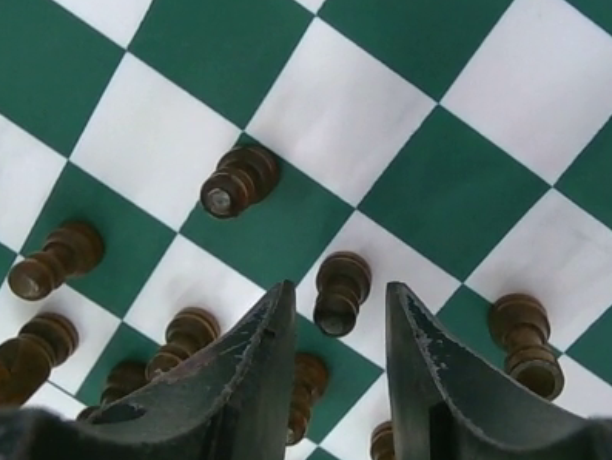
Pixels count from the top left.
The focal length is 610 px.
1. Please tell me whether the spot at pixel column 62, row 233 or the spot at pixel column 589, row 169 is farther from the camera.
The spot at pixel column 62, row 233
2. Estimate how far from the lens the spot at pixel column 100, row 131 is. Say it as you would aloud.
Seventeen centimetres
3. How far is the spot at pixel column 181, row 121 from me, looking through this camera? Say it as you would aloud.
Seventeen centimetres
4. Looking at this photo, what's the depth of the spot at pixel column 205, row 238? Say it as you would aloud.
Eighteen centimetres
